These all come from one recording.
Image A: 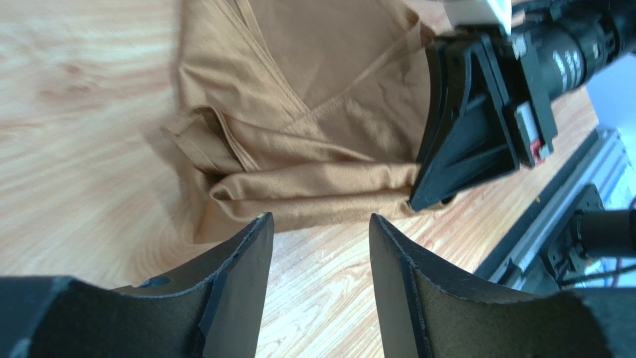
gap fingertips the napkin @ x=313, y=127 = 118 millimeters
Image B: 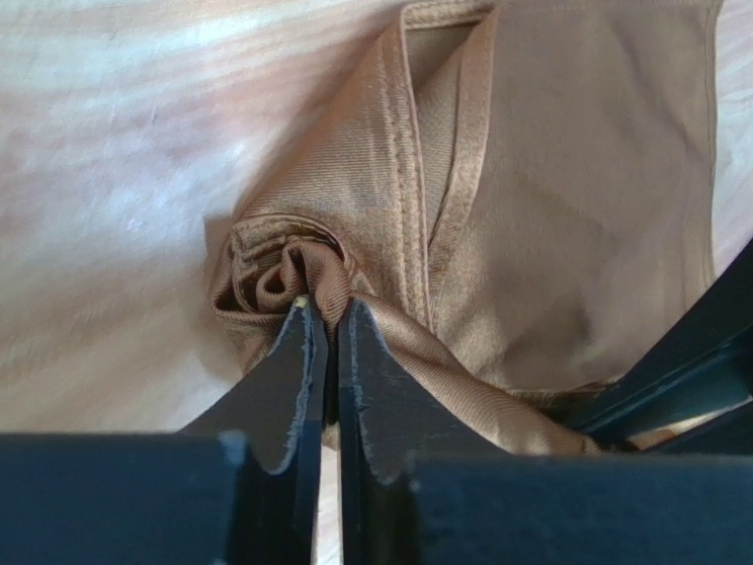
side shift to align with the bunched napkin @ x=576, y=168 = Right: 83 millimeters
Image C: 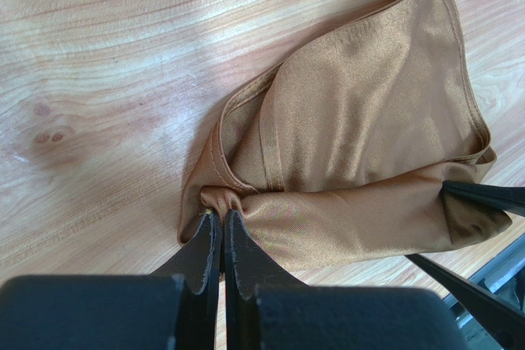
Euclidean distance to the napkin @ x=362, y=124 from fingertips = 103 millimeters
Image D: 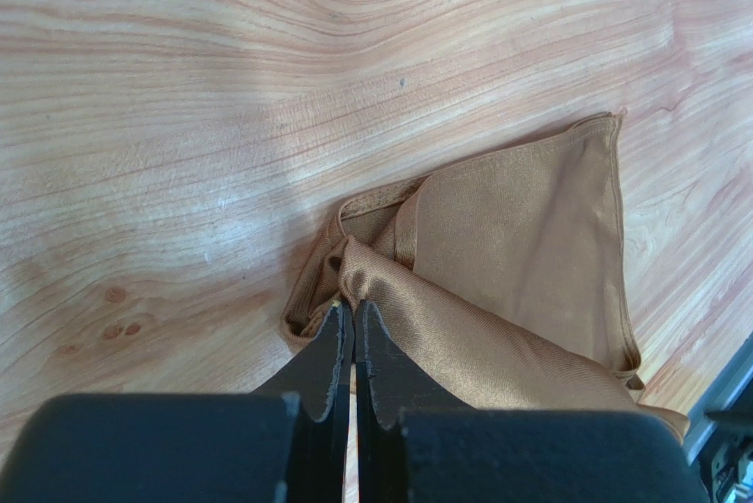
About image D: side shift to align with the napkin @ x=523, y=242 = Right: 82 millimeters
